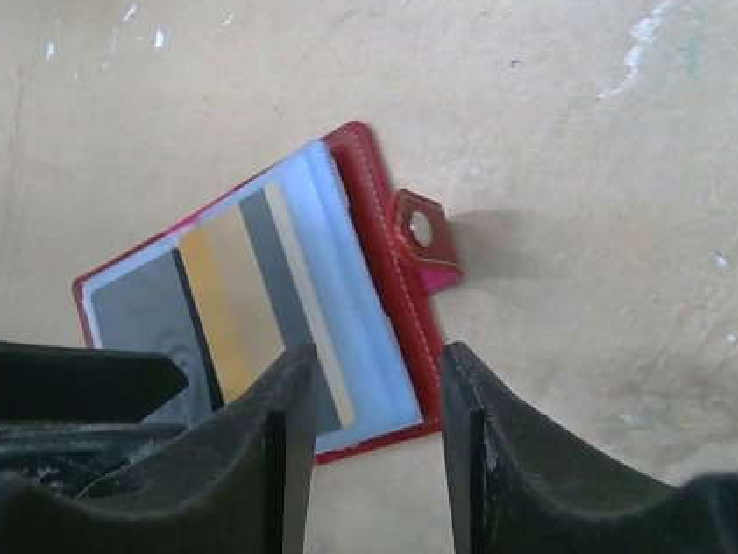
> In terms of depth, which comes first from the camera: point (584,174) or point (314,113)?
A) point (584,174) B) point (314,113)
A
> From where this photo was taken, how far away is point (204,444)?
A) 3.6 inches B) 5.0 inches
A
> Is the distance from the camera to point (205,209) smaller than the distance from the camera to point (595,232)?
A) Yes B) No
B
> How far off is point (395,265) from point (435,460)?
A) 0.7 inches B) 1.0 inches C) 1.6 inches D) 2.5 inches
D
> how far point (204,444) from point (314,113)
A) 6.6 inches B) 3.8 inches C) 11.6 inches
A
